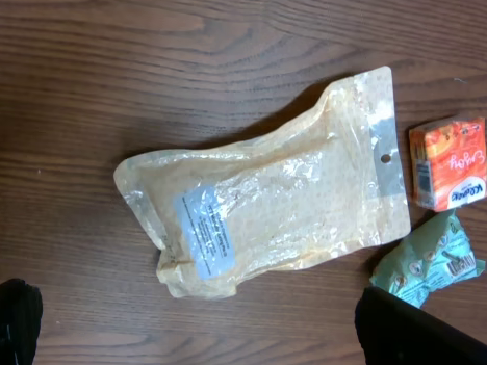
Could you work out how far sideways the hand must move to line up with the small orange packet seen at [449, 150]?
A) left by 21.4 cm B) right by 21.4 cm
B)
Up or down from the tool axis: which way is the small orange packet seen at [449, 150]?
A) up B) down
B)
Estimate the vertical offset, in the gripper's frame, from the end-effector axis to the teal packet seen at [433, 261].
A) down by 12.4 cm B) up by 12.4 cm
A)
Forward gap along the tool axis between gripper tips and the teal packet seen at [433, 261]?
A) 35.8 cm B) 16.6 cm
B)
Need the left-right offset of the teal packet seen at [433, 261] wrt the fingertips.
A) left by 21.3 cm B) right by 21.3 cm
B)
